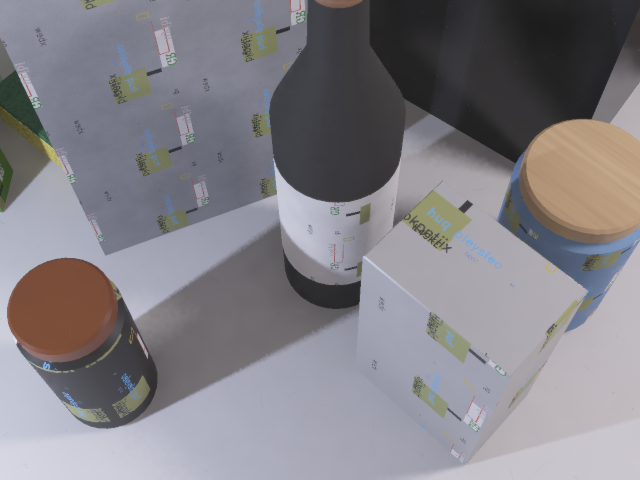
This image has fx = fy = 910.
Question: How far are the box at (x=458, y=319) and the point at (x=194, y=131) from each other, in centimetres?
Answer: I'd say 22.6 cm.

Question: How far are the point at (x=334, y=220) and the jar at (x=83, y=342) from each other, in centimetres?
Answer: I'd say 15.9 cm.

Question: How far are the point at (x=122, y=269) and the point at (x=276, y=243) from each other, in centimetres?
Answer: I'd say 11.5 cm.

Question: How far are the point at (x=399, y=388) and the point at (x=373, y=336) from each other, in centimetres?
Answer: I'd say 5.3 cm.

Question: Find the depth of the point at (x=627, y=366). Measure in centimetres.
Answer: Depth: 62.7 cm.

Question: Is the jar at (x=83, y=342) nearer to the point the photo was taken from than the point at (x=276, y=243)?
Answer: Yes.

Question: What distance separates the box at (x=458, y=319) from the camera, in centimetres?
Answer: The box at (x=458, y=319) sits about 46.1 cm away.

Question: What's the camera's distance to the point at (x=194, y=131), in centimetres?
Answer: It's roughly 58.8 cm from the lens.

